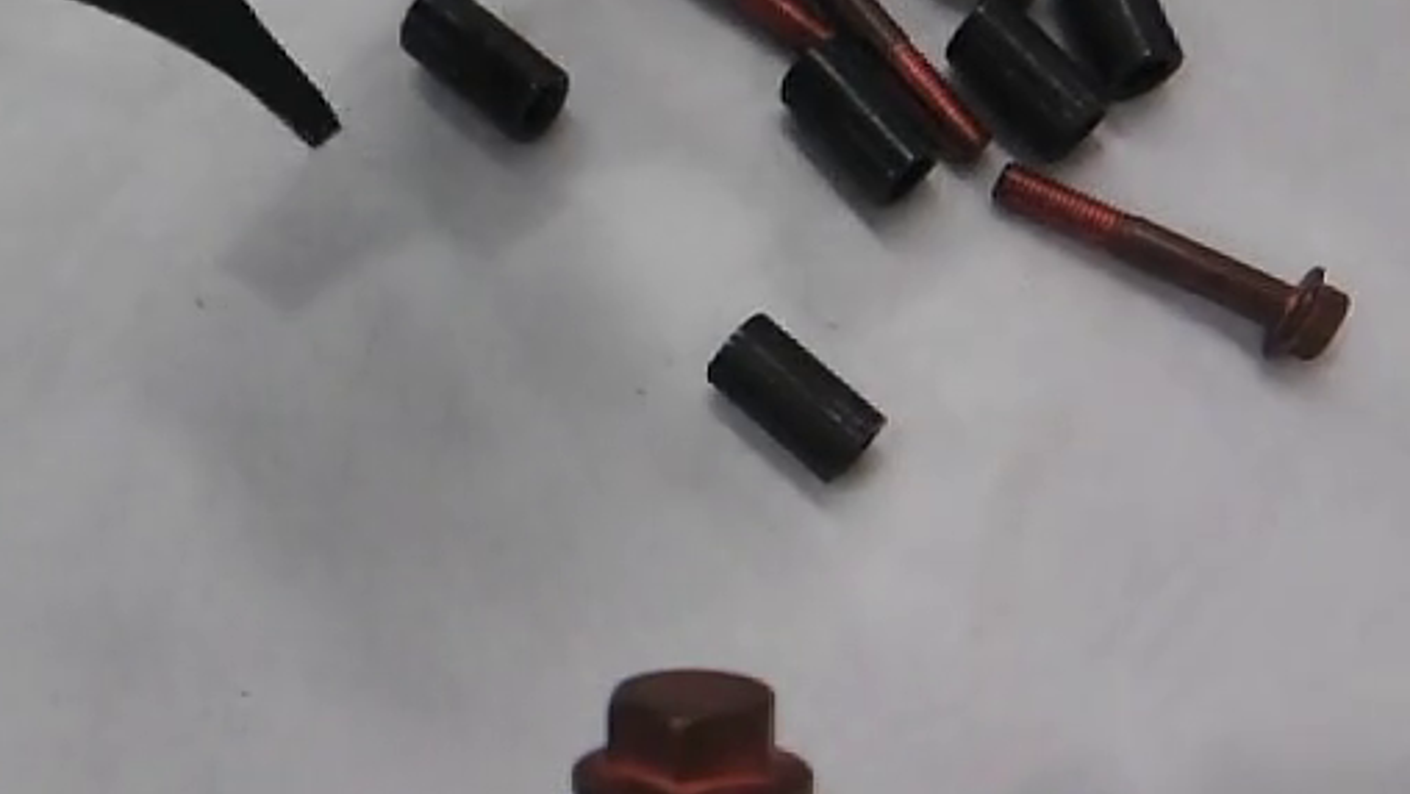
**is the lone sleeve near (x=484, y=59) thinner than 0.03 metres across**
Yes.

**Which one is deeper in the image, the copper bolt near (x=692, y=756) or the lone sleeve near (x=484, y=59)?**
The lone sleeve.

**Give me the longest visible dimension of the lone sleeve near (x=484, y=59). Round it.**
0.04 metres.

